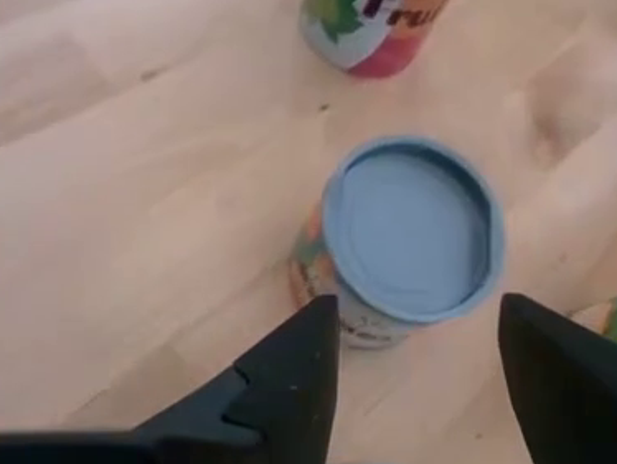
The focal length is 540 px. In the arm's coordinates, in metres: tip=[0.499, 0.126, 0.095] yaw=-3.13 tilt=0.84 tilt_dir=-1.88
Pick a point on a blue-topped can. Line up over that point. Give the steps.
Blue-topped can: pixel (413, 236)
Going straight down, the gripper lands at: (311, 395)
Error right in the picture ≈ 0.018 m
Error up in the picture ≈ 0.043 m
Picture right, in the arm's axes = (cos(yaw), sin(yaw)) = (cos(-3.13), sin(-3.13)) = (-1.000, -0.012)
Picture up, in the arm's axes = (-sin(yaw), cos(yaw)) = (0.012, -1.000)
Move = error right × picture right + error up × picture up = 0.018 × (-1.000, -0.012) + 0.043 × (0.012, -1.000) = (-0.017, -0.043) m
Target = tip + move = (0.499, 0.126) + (-0.017, -0.043) = (0.482, 0.083) m
Length of the move = √((-0.017)² + (-0.043)²) = 0.046 m
Lined up before the move (within 0.02 m)? 0.046 ≥ 0.02, so no
